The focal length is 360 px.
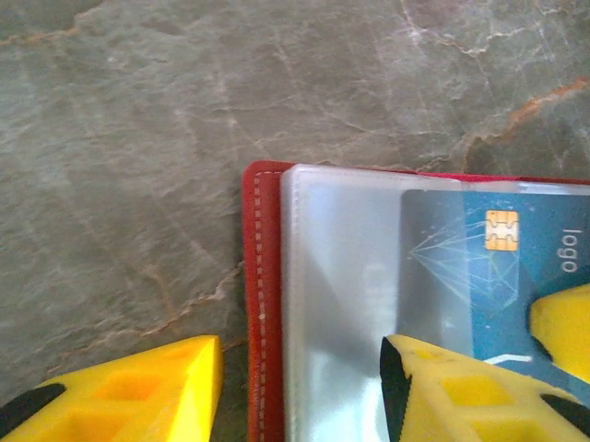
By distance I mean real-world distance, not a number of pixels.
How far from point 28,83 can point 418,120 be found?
112 millimetres

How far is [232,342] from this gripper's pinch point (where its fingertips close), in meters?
0.02

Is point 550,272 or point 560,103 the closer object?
point 550,272

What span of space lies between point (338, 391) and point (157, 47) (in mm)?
104

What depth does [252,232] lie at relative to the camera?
0.318ft

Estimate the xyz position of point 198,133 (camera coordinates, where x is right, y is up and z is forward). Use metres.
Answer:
(-0.025, 0.024, 0.098)

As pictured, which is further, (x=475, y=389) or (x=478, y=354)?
(x=478, y=354)

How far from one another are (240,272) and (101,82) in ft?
0.20

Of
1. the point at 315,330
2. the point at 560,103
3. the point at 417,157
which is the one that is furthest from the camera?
the point at 560,103

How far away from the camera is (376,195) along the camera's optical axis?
0.10 metres

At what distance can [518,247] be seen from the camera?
10.8 centimetres

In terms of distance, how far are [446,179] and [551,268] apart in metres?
0.04

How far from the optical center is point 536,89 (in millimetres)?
143

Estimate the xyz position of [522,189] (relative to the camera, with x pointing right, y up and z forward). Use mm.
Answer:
(72, 10, 111)

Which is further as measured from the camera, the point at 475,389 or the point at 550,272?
the point at 550,272

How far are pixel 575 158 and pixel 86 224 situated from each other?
0.18m

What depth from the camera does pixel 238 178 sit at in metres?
0.10

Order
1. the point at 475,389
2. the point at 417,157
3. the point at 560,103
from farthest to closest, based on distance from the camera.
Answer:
1. the point at 560,103
2. the point at 417,157
3. the point at 475,389

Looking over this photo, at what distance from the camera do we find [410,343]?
0.08 meters

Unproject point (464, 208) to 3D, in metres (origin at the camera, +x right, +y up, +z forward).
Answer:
(0.052, 0.004, 0.109)

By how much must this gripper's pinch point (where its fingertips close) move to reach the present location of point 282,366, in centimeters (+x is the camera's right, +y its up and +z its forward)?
(-0.3, -0.3, 0.1)

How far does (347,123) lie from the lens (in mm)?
114

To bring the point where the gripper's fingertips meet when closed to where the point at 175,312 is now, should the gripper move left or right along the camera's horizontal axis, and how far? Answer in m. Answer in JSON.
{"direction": "left", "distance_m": 0.031}

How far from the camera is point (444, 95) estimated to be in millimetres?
127

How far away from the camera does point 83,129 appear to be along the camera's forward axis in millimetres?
89

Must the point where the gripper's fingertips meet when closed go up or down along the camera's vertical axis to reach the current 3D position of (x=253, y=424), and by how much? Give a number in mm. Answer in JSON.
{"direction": "down", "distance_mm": 18}

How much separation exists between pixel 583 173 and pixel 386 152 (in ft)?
0.31
